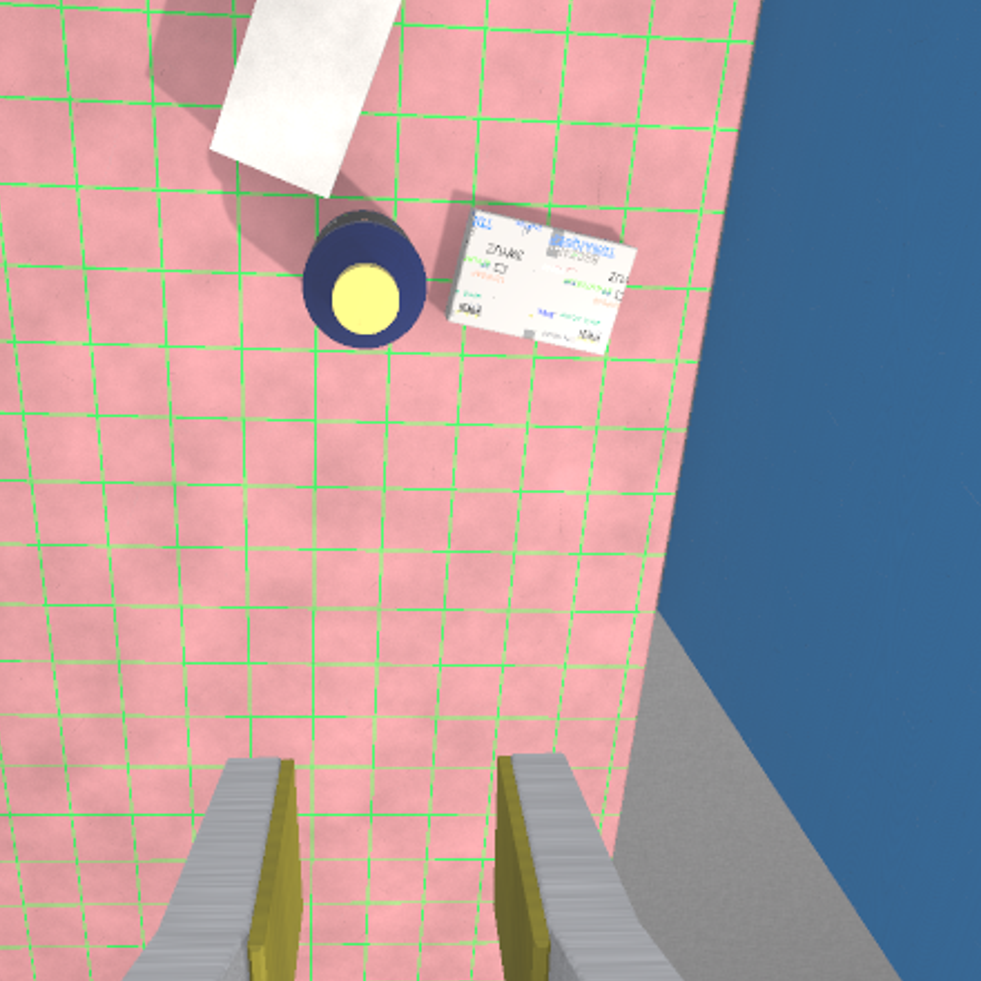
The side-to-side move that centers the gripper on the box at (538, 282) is 84 millimetres right.
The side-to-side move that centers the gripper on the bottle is 11 millimetres left.
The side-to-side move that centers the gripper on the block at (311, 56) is 36 millimetres left.
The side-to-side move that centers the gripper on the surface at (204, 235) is 106 millimetres left.
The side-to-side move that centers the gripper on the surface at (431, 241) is 24 millimetres right.
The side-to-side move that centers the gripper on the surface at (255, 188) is 75 millimetres left.
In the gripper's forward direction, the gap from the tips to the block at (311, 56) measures 339 millimetres.
